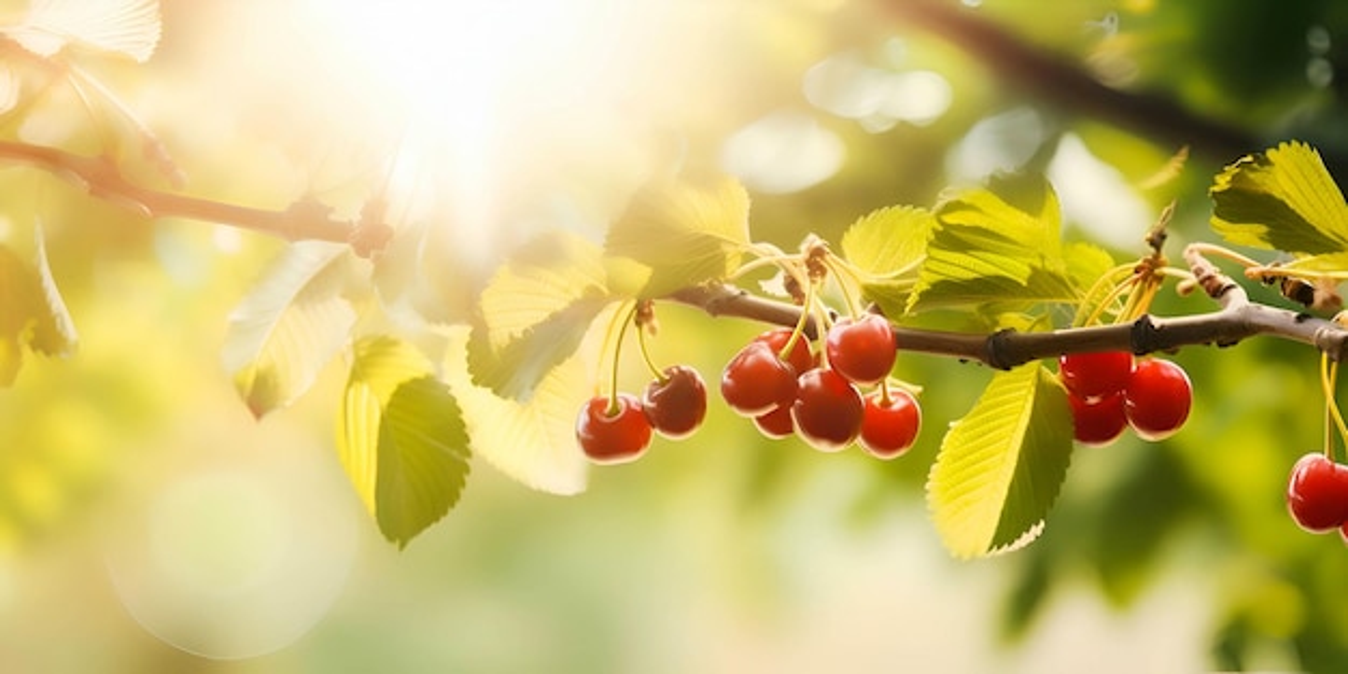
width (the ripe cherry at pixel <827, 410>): 2.2 cm
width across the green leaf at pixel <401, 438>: 3.6 cm
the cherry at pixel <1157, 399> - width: 2.1 cm
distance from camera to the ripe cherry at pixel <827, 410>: 53.4 cm
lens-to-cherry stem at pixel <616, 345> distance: 56.0 cm
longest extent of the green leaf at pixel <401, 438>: 5.6 cm
